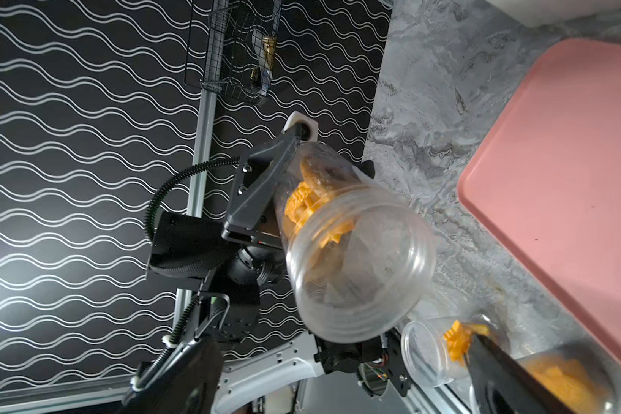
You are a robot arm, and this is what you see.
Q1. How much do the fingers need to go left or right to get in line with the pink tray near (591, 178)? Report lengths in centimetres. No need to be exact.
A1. right by 26 cm

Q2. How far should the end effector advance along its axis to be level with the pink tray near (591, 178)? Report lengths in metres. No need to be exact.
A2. 0.19 m

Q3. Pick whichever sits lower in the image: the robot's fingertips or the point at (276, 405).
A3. the point at (276, 405)

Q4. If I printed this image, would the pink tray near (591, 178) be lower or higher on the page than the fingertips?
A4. higher

